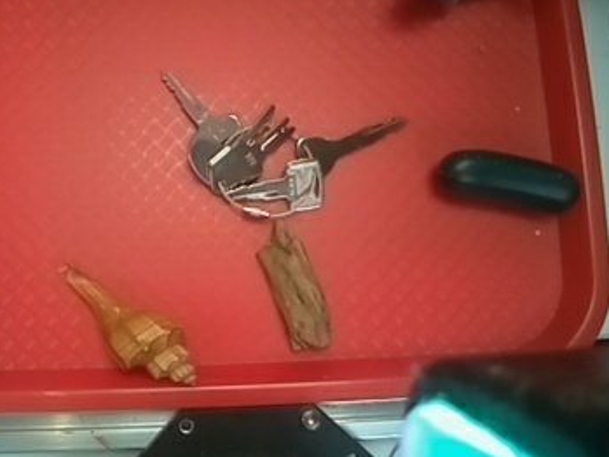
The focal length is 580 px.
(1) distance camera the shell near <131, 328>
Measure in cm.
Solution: 26.8
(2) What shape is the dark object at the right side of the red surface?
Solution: A long rounded oval
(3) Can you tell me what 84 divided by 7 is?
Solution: It's 12
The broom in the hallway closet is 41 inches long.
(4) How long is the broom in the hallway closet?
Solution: The broom is 41 inches long.
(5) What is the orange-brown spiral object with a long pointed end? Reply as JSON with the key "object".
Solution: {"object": "shell"}
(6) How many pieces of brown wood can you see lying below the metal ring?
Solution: There is one piece of brown wood.
